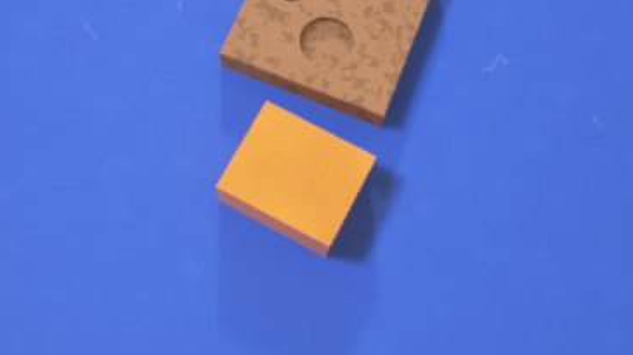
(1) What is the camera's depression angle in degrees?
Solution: 74
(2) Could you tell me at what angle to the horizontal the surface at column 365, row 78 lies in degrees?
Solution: 0
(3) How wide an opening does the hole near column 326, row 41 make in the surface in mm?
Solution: 20
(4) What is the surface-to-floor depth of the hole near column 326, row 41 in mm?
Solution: 3
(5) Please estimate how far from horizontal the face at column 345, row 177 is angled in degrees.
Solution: 0
